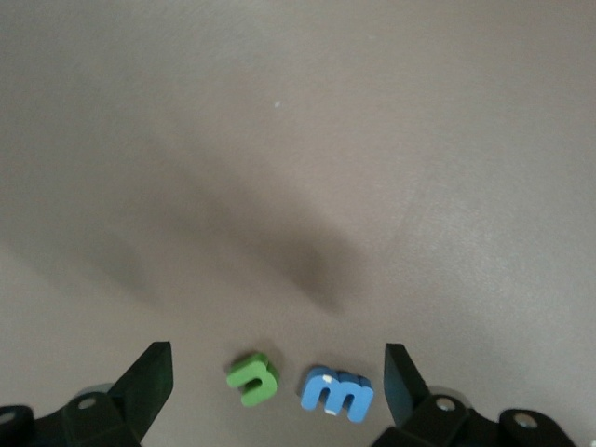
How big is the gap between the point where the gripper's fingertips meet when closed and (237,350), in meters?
0.043

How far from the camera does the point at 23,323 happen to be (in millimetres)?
195

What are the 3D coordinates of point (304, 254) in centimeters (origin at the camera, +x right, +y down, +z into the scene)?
(0.2, 1.4, 18.4)

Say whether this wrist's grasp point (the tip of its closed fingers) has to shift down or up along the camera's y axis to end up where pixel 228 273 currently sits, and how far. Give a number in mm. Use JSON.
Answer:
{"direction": "up", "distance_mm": 38}

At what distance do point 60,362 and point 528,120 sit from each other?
27.3 centimetres

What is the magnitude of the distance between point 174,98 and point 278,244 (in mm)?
85

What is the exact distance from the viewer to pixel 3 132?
171mm

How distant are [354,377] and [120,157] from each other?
16.7 centimetres

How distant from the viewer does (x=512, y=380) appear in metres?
0.200

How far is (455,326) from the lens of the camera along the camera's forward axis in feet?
0.632

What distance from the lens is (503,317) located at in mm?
191

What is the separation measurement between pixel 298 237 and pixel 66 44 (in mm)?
137

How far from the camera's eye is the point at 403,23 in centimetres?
15.6

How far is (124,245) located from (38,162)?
5.6 cm

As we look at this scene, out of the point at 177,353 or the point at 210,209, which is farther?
the point at 177,353

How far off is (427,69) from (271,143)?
7.8 centimetres

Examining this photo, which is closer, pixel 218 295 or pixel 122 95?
pixel 122 95

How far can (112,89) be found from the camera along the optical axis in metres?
0.166

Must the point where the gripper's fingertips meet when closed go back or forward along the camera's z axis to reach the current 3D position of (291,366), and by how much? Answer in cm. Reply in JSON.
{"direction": "forward", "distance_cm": 3.6}

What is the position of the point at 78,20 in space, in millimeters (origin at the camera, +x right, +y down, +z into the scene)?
(-98, -91, 157)

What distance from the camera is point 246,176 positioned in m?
0.175

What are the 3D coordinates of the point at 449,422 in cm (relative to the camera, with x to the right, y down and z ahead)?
(4.0, 5.3, 9.7)

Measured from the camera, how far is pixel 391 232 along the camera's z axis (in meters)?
0.181

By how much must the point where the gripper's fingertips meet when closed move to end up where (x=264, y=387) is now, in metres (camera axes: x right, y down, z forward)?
(-0.010, 0.024, 0.030)

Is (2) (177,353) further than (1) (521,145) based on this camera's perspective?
Yes
